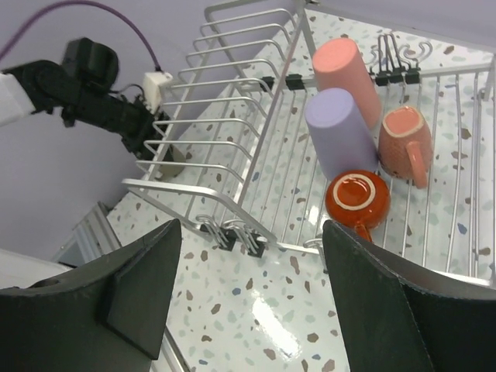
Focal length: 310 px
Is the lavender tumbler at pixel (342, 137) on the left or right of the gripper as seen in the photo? Horizontally, the lavender tumbler at pixel (342, 137) is offset from the gripper to the right.
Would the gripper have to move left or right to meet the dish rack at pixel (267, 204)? With respect to the fingers, the dish rack at pixel (267, 204) is located on the right.
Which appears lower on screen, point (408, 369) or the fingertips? In the photo, point (408, 369) appears lower than the fingertips.
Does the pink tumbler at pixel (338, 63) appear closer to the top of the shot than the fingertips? Yep.
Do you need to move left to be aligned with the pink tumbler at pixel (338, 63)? Nope
